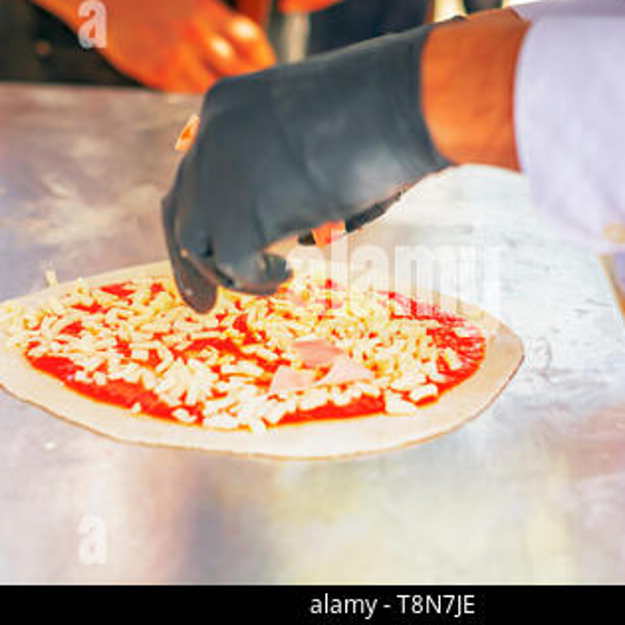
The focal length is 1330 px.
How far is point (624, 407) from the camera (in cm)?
73.3
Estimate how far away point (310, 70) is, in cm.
64.8
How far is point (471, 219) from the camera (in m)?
0.995
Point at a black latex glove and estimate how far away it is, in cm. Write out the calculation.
Position in the image: (294, 161)
Endpoints: (171, 260), (431, 26)
Size in the image = √((431 - 171)² + (260 - 26)²) = 350 px
Physical size ≈ 16.9 cm
Distance from the camera = focal length × physical size / size in the image = 1330 × 16.9 / 350 = 64.2 cm
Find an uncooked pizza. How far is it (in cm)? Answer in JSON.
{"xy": [247, 364], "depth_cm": 75.2}
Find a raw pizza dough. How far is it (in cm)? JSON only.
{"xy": [241, 439], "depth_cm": 69.1}
